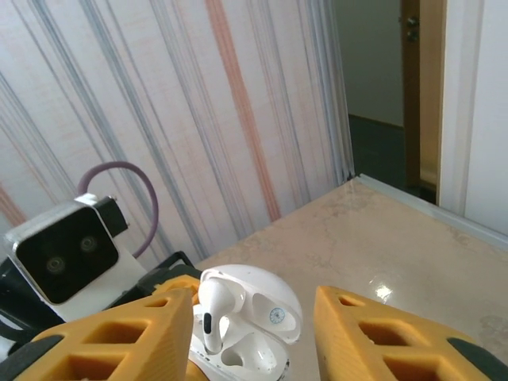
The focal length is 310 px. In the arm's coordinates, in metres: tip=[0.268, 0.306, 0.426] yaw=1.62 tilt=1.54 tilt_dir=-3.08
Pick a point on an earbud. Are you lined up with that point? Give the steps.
Earbud: at (217, 301)
Spot straight below the gripper: (278, 367)
Offset right in the picture ≈ -0.018 m
Offset up in the picture ≈ 0.018 m
Picture right, in the arm's axes = (cos(yaw), sin(yaw)) = (cos(1.62), sin(1.62)) = (-0.049, 0.999)
Picture up, in the arm's axes = (-sin(yaw), cos(yaw)) = (-0.999, -0.049)
Move = offset right × picture right + offset up × picture up = -0.018 × (-0.049, 0.999) + 0.018 × (-0.999, -0.049) = (-0.017, -0.019) m
Target = tip + move = (0.268, 0.306) + (-0.017, -0.019) = (0.251, 0.287) m
Length of the move = √((-0.017)² + (-0.019)²) = 0.025 m
Lined up (within 0.02 m)? 0.025 ≥ 0.02, so no
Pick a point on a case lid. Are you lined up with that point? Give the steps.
Case lid: at (271, 305)
Spot straight below the gripper: (278, 367)
Offset right in the picture ≈ 0.001 m
Offset up in the picture ≈ 0.018 m
Picture right, in the arm's axes = (cos(yaw), sin(yaw)) = (cos(1.62), sin(1.62)) = (-0.049, 0.999)
Picture up, in the arm's axes = (-sin(yaw), cos(yaw)) = (-0.999, -0.049)
Move = offset right × picture right + offset up × picture up = 0.001 × (-0.049, 0.999) + 0.018 × (-0.999, -0.049) = (-0.018, 0.000) m
Target = tip + move = (0.268, 0.306) + (-0.018, 0.000) = (0.250, 0.306) m
Length of the move = √((-0.018)² + 0.000²) = 0.018 m
Lined up (within 0.02 m)? 0.018 < 0.02, so yes
